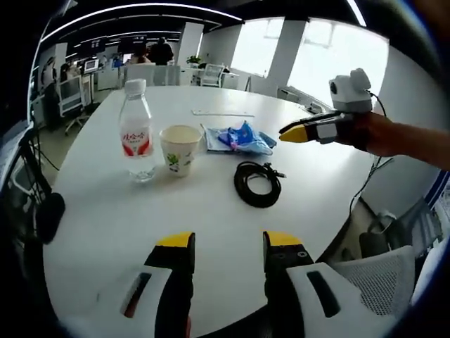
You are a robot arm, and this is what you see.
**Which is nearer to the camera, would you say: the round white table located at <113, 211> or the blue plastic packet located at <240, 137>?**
round white table

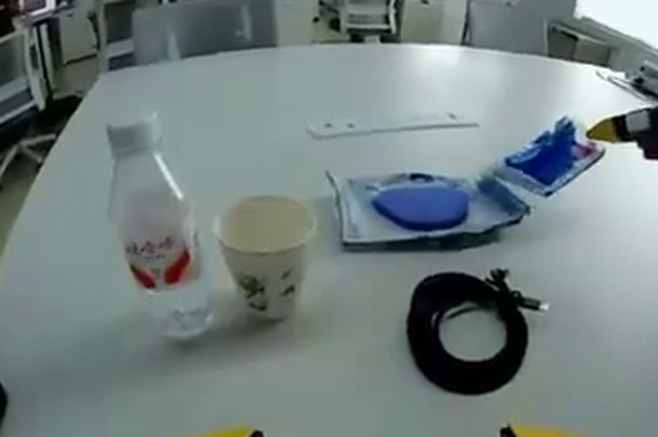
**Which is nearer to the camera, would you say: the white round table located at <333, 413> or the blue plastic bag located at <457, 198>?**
white round table

